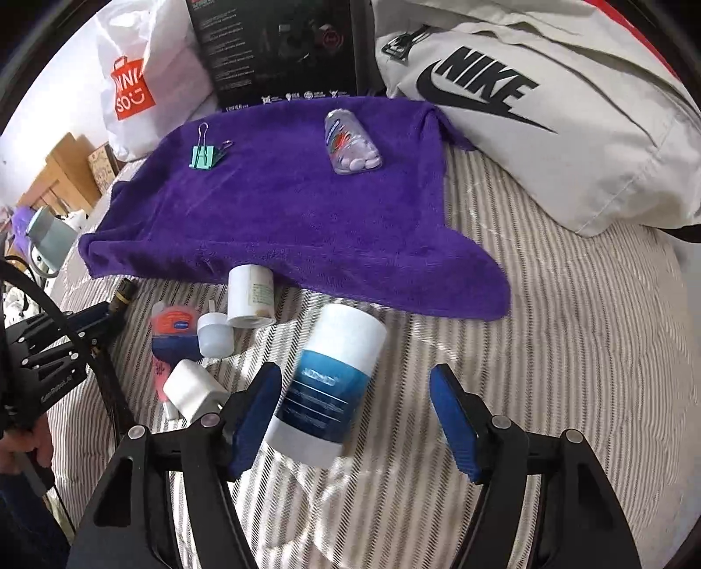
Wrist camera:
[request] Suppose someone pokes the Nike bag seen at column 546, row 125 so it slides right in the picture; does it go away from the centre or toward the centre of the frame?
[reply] away from the centre
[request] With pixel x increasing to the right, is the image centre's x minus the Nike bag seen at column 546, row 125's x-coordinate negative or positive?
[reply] negative
